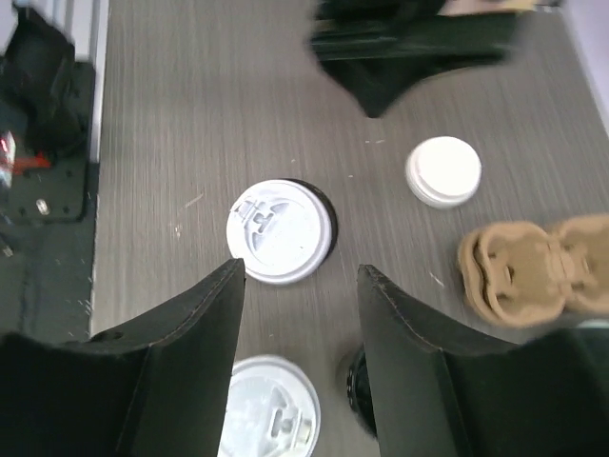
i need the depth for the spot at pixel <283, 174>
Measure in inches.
17.5 in
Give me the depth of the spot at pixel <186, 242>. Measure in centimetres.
40.0 cm
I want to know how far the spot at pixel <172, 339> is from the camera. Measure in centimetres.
7.3 cm
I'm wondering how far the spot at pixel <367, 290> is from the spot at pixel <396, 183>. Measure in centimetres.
36.6 cm
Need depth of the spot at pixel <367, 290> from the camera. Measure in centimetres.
12.1 cm
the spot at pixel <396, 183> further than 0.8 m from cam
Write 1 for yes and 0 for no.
0
